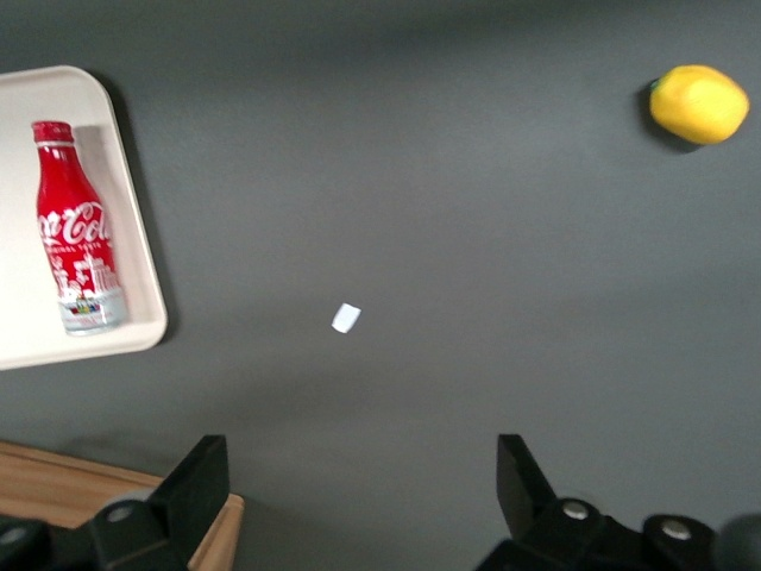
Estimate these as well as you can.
[request] How far into the scene is the bottle at (73, 220), counting from the camera? I need it in centimetres.
[reply] 39.7
[request] Measure longest side of the bottle at (73, 220). I need it in centimetres.
[reply] 18.7
